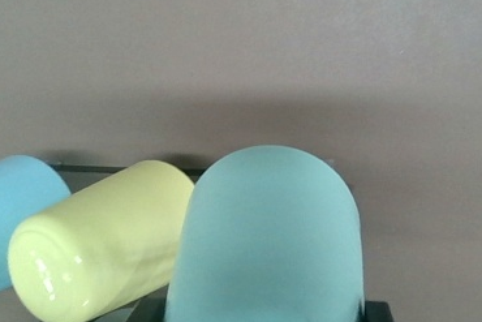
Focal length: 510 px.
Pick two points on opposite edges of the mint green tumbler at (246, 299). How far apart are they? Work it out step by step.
True size ≈ 5.6 cm
Edges: (168, 299), (362, 299)
Size in the image = 362 − 168 = 194 px
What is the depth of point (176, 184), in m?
0.288
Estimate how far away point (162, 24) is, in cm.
36.5
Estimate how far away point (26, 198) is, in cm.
27.0
